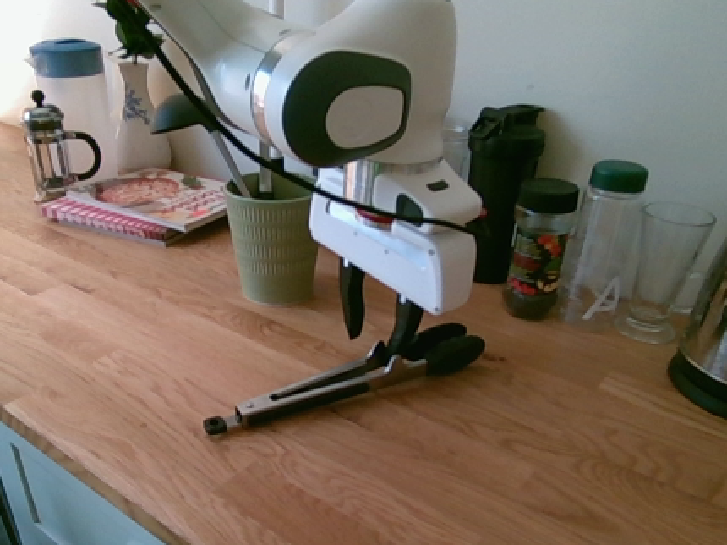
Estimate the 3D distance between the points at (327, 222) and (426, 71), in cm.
20.0
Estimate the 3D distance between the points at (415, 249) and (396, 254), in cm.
2.4
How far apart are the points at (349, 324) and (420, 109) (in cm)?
25.7
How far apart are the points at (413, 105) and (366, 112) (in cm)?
6.0
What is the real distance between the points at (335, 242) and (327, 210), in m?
0.033
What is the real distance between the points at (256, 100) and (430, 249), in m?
0.186
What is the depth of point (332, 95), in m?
0.474
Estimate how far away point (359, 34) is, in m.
0.489
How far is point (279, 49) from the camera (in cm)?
49.4
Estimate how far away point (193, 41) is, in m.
0.530
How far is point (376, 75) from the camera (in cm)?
48.3
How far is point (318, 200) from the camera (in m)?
0.687
